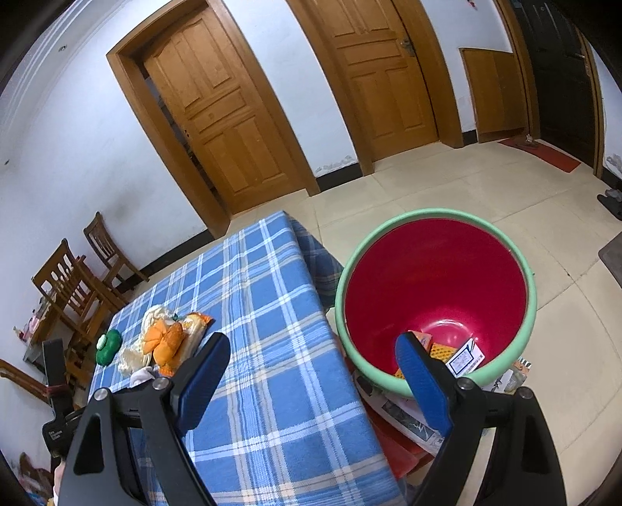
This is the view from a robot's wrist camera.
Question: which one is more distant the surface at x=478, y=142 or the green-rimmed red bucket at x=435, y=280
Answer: the surface at x=478, y=142

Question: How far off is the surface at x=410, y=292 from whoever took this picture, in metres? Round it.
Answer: about 0.40 metres

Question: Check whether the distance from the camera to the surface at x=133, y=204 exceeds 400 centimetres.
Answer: no

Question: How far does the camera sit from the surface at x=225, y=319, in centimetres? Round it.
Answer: about 30 centimetres

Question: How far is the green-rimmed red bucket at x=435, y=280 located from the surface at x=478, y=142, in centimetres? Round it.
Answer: about 206 centimetres

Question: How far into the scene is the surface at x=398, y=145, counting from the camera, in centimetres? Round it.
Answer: about 178 centimetres

